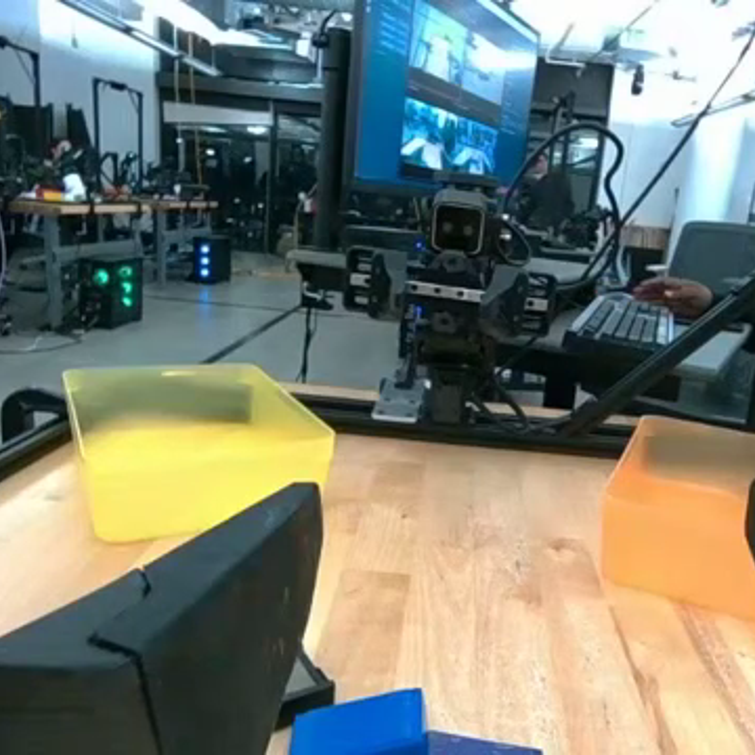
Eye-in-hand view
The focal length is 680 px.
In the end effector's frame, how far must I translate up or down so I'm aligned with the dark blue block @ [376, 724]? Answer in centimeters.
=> Go 19.6cm down.
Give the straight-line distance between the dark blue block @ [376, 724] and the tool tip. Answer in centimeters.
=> Looks like 24.8cm.
